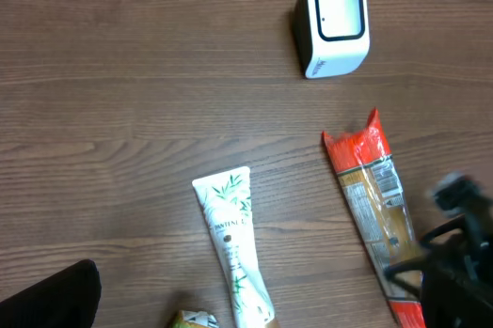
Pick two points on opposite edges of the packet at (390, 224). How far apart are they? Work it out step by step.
Real size ≈ 6.9 cm
Edge pixels: (360, 235), (409, 218)
Size in the image = √((409 - 360)² + (235 - 218)²) = 52 px
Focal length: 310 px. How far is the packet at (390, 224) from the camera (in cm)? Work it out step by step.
Distance from the camera = focal length × real size / size in the image = 310 × 6.9 / 52 = 41.1 cm
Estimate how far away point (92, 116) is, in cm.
39.0
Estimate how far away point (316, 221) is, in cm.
42.3
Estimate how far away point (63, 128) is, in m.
0.380
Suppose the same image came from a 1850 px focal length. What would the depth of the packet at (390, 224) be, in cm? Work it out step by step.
Distance from the camera = focal length × real size / size in the image = 1850 × 6.9 / 52 = 245.5 cm
